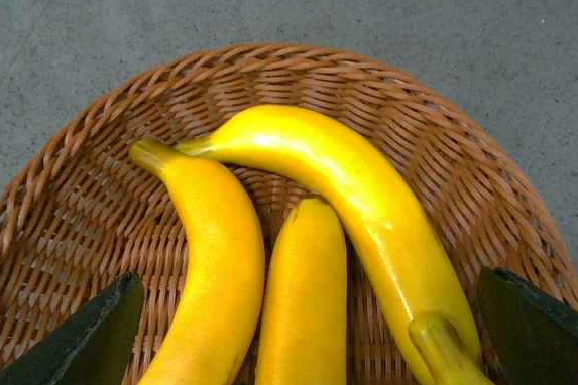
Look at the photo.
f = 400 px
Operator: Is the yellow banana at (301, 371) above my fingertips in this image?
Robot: No
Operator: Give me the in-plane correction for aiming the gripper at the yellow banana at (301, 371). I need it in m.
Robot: 0.007 m right, then 0.078 m down
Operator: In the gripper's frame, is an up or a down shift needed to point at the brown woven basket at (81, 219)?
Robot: Down
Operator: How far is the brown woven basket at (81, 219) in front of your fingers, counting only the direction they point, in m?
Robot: ~0.097 m
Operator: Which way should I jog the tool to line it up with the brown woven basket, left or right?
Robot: Left
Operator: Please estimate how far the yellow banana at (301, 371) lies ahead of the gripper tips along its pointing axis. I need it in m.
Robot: ~0.029 m
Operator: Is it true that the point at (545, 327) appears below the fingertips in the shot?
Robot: Yes
